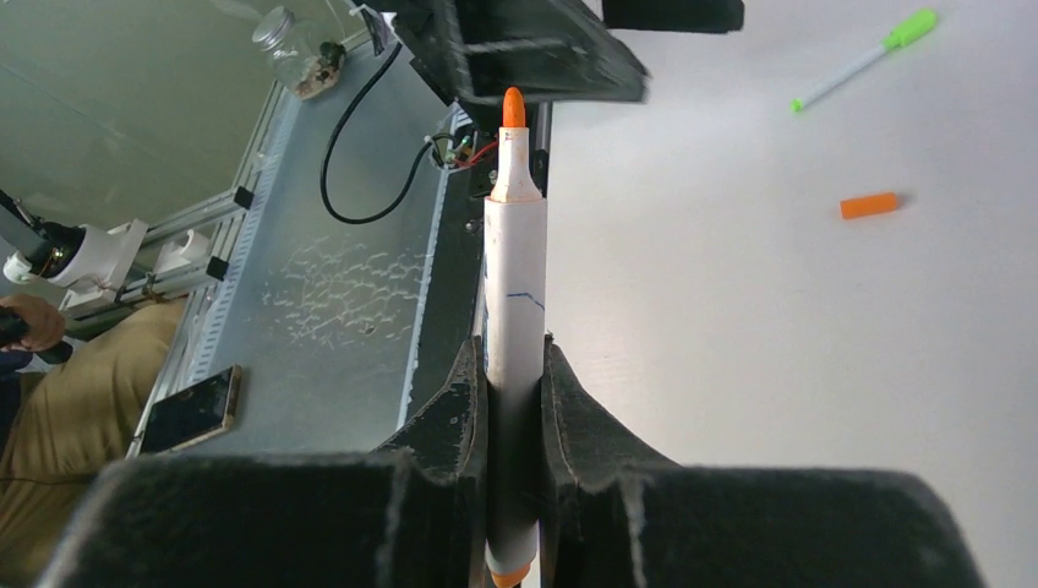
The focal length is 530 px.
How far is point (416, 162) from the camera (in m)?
0.620
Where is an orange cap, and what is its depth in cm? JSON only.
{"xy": [880, 202], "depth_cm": 34.1}
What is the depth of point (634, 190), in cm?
45.0
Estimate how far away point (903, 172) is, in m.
0.345
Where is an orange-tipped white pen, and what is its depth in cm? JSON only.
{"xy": [517, 205], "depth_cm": 10.2}
